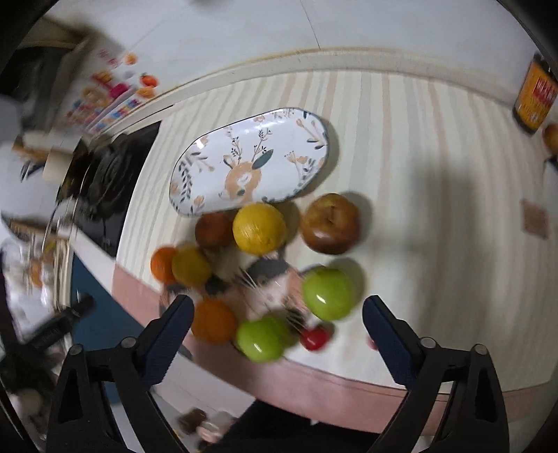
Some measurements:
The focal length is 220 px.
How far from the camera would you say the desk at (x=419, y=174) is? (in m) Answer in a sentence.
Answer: The desk at (x=419, y=174) appears at a camera distance of 0.222 m.
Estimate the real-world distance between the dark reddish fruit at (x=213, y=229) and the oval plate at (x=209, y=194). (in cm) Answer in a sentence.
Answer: The Euclidean distance from the dark reddish fruit at (x=213, y=229) to the oval plate at (x=209, y=194) measures 9.2 cm.
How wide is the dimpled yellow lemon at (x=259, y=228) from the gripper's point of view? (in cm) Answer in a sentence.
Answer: Measured across, the dimpled yellow lemon at (x=259, y=228) comes to 6.0 cm.
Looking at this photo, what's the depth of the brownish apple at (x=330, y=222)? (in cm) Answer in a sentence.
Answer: Measured from the camera, the brownish apple at (x=330, y=222) is 20.2 cm away.
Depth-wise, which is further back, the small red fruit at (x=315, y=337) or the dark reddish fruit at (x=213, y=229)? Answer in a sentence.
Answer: Of the two, the small red fruit at (x=315, y=337) and the dark reddish fruit at (x=213, y=229), the farther is the dark reddish fruit.
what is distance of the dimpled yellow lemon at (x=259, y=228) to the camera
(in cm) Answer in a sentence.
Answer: In camera coordinates, the dimpled yellow lemon at (x=259, y=228) has a depth of 23.0 cm.
